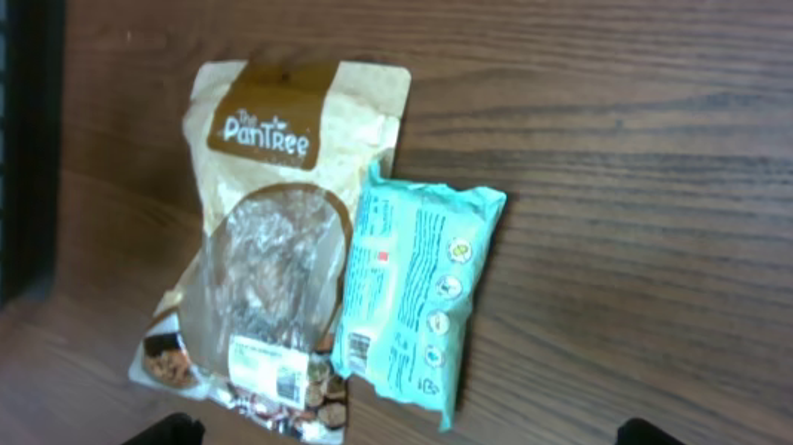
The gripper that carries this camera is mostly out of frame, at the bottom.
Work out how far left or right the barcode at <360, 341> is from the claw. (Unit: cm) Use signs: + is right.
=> -3.4
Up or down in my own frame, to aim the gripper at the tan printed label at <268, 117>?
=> up
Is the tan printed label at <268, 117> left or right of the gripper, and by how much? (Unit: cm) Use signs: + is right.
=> -8.9
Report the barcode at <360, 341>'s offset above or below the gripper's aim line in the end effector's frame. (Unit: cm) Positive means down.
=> 7.9
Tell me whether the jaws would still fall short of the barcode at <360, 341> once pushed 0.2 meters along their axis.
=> no
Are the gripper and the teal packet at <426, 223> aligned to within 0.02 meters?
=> yes
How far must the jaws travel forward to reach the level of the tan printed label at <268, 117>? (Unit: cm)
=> 21.3
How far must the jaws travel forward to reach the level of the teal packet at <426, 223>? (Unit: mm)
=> 149
